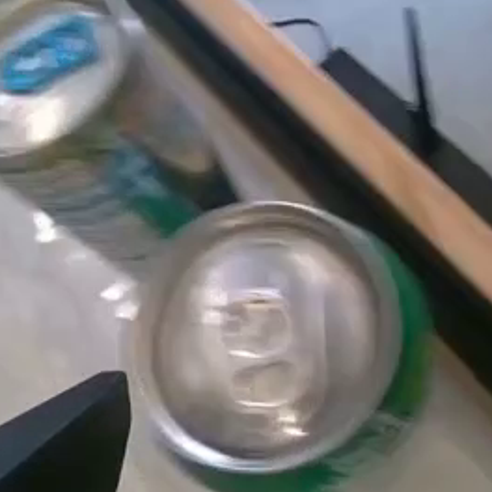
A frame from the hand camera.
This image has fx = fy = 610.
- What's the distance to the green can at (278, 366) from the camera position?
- 11.4 cm.
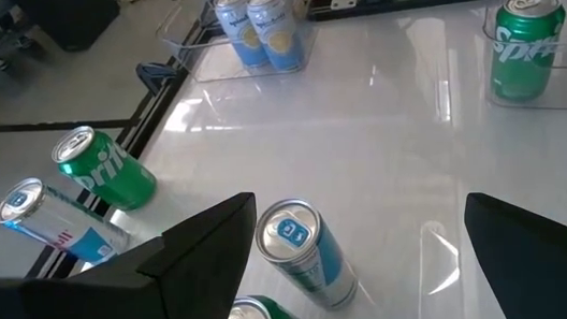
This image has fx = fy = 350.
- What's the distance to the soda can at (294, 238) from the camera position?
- 25.1 cm.
